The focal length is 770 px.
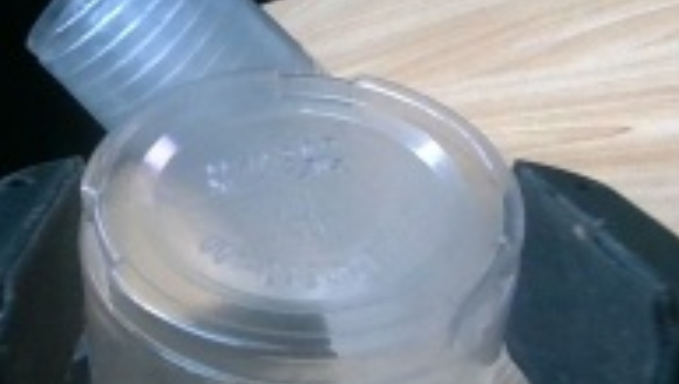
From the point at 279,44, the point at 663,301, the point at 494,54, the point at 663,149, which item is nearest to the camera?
the point at 663,301

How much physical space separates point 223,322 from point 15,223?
26mm

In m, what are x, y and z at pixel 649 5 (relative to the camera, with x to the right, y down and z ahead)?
(0.132, -0.081, 0.356)

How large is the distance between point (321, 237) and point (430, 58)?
1.183ft

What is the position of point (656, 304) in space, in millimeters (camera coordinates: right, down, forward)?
(29, 10, 77)

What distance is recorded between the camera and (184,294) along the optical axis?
0.080 meters

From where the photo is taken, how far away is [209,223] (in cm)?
8.7

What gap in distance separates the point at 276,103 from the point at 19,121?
49.48 inches

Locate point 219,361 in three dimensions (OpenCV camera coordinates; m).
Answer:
(-0.012, 0.017, 0.077)

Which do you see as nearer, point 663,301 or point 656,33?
point 663,301

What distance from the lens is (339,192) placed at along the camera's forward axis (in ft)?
0.303

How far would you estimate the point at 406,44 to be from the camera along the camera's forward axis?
464mm

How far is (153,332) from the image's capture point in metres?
0.078

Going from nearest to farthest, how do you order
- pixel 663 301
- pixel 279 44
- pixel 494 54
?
pixel 663 301, pixel 279 44, pixel 494 54

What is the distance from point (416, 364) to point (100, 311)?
3.5cm

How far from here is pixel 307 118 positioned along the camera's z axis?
0.334 ft

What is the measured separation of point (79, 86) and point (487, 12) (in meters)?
0.297

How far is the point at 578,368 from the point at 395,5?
436mm

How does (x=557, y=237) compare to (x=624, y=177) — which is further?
(x=624, y=177)

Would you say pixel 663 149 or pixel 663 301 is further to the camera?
pixel 663 149

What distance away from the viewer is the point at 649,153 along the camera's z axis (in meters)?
0.299

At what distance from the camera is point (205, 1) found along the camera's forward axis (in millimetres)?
181

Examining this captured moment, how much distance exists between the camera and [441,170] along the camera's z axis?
3.74 inches
